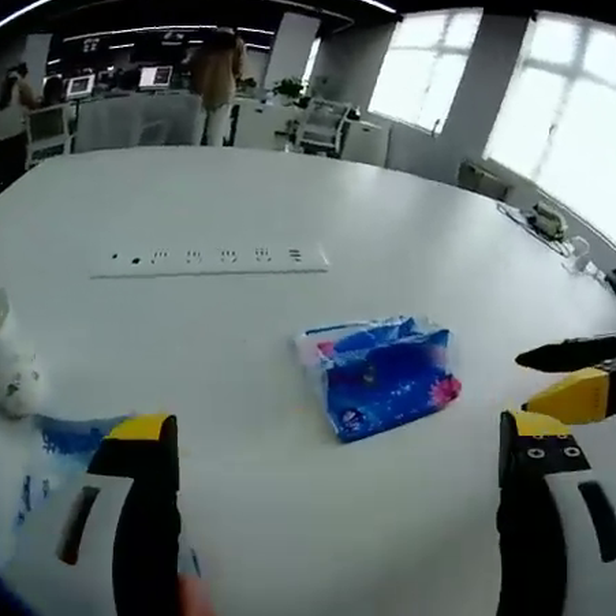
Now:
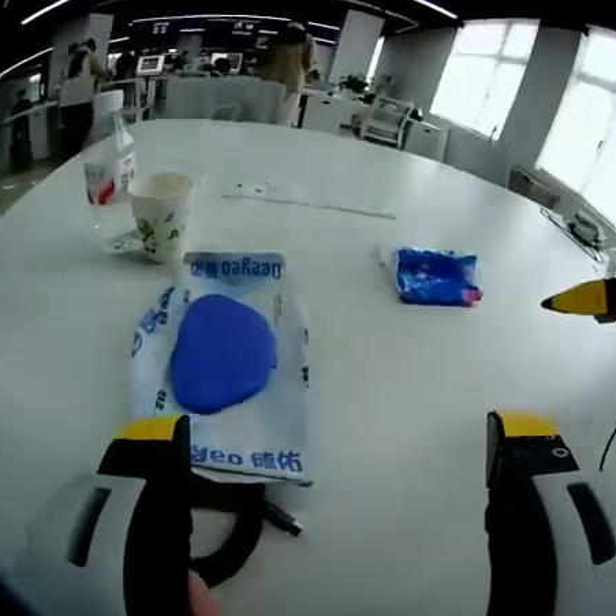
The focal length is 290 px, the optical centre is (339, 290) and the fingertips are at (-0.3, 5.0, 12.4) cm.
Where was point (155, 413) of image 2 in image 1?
out of view
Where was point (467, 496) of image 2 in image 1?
out of view
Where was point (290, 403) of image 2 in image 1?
out of view
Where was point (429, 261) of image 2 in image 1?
[380, 359]
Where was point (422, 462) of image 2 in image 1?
out of view
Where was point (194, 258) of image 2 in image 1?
[43, 425]
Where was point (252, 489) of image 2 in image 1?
out of view
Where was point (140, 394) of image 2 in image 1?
out of view
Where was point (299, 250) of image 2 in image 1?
[189, 365]
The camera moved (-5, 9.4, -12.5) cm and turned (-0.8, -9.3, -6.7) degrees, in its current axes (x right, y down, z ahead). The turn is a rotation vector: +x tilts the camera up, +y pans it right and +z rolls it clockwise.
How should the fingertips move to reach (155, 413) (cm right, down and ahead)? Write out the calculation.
Same point in image 1: out of view, so can't triangulate
Estimated depth ≈ 13.3 cm
Right of the camera ≈ -10.8 cm
Down from the camera ≈ 7.2 cm
From the fingertips = (right, down, depth) - fingertips = (-10.8, 7.2, 13.3) - (-0.3, 5.0, 12.4) = (-10.5, 2.2, 0.9) cm
Is that point where the fingertips would close? no
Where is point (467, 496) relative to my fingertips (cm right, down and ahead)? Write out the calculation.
Same point in image 1: out of view, so can't triangulate
Estimated depth ≈ 16.2 cm
Right of the camera ≈ 9.8 cm
Down from the camera ≈ 15.7 cm
From the fingertips = (right, down, depth) - fingertips = (9.8, 15.7, 16.2) - (-0.3, 5.0, 12.4) = (10.1, 10.7, 3.8) cm
Is that point where the fingertips would close? no
